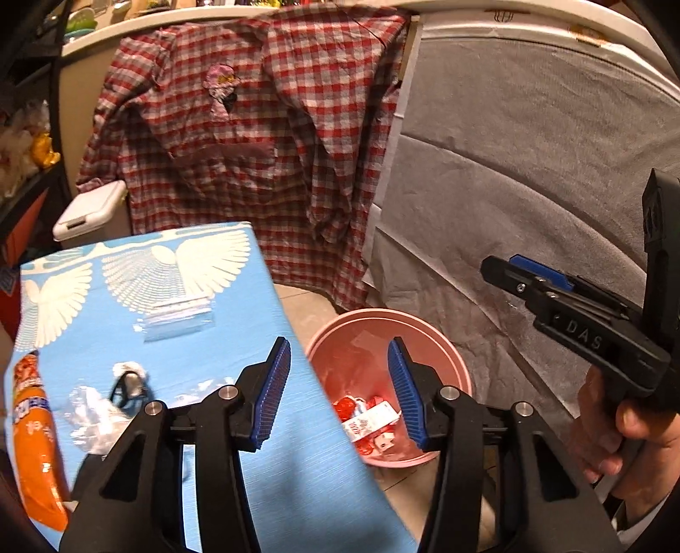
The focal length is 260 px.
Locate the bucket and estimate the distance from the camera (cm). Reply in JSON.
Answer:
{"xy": [429, 340], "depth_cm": 40.7}

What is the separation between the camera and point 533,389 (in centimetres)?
26.2

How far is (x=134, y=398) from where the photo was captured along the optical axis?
0.590 feet

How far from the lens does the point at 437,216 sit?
1.263ft

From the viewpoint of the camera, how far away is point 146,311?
0.28m

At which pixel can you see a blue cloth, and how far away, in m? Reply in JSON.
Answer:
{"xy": [272, 468], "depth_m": 0.180}

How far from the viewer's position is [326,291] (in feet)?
2.56

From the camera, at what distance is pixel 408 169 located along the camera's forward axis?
41.3 centimetres

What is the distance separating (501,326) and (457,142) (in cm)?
27.0

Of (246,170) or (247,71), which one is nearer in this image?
(247,71)

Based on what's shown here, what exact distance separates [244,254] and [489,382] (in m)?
0.43

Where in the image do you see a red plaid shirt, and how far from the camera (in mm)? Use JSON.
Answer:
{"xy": [255, 141], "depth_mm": 527}

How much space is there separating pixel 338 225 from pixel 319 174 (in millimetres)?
129

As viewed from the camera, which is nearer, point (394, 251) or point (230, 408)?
point (230, 408)

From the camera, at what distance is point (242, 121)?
50.5 centimetres

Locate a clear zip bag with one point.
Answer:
(179, 323)

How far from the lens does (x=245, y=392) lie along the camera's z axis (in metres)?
0.08

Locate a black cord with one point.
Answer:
(128,379)

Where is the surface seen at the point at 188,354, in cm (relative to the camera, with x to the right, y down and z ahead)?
(-17.4, 8.8, 25.3)

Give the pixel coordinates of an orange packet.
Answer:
(34, 447)

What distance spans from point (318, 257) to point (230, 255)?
0.36 meters

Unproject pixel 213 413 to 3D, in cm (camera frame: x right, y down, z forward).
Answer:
(-3.8, 4.1, 6.4)

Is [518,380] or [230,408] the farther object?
[518,380]
